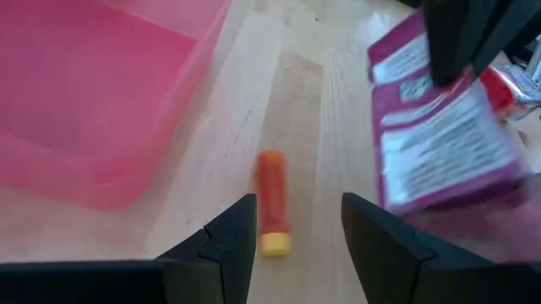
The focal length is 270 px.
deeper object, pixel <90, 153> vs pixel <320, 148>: Pixel <320, 148>
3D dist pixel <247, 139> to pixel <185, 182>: 5.7 cm
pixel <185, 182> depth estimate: 16.9 cm
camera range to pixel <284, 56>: 27.6 cm
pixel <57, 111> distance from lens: 16.5 cm
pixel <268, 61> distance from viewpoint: 26.3 cm
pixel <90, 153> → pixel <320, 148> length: 15.9 cm
